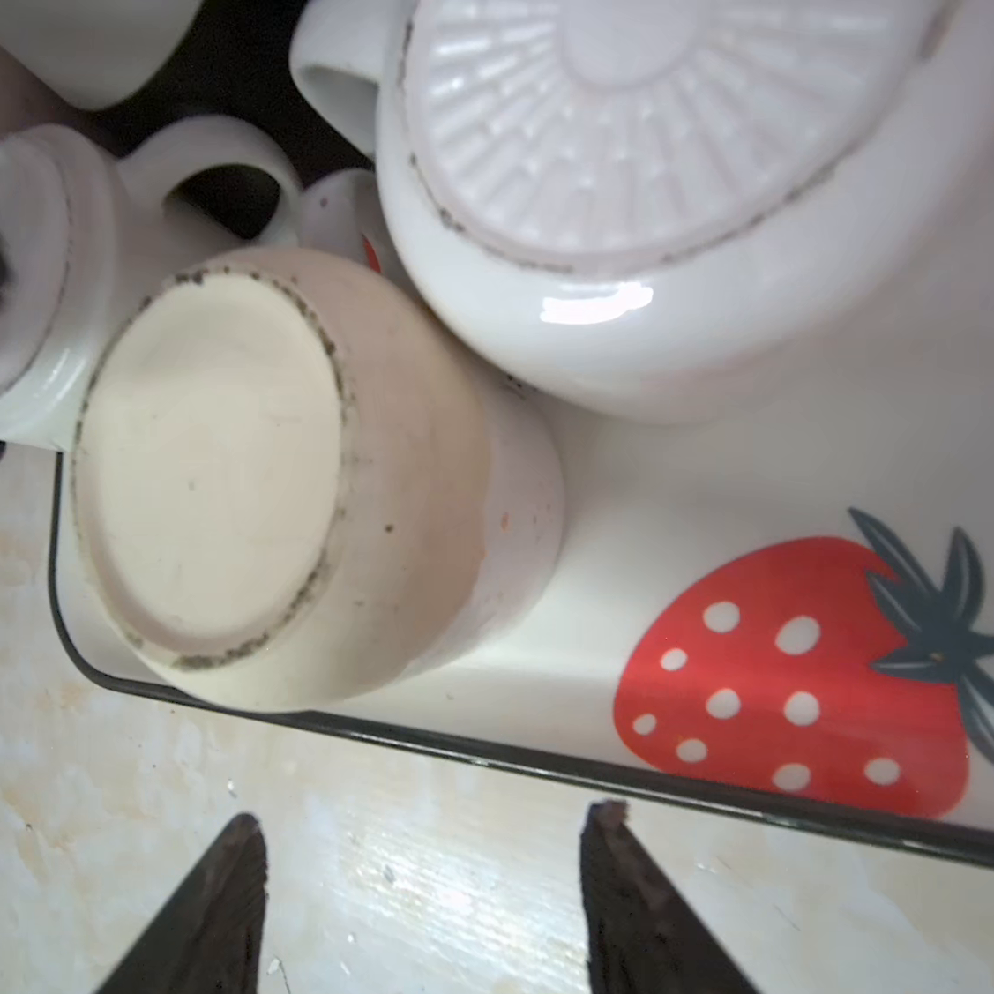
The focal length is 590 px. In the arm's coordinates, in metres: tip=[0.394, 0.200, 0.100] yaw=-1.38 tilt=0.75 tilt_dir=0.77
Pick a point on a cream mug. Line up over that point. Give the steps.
Cream mug: pixel (219, 468)
Spot straight below the gripper: (546, 731)
Gap right in the picture ≈ -0.031 m
Gap up in the picture ≈ 0.058 m
Picture right, in the arm's axes = (cos(yaw), sin(yaw)) = (cos(-1.38), sin(-1.38)) = (0.190, -0.982)
Picture up, in the arm's axes = (-sin(yaw), cos(yaw)) = (0.982, 0.190)
Move = gap right × picture right + gap up × picture up = -0.031 × (0.190, -0.982) + 0.058 × (0.982, 0.190) = (0.051, 0.041) m
Goal = tip + move = (0.394, 0.200) + (0.051, 0.041) = (0.445, 0.241) m
Length of the move = √(0.051² + 0.041²) = 0.065 m
Lined up already (within 0.02 m)? 0.065 ≥ 0.02, so no
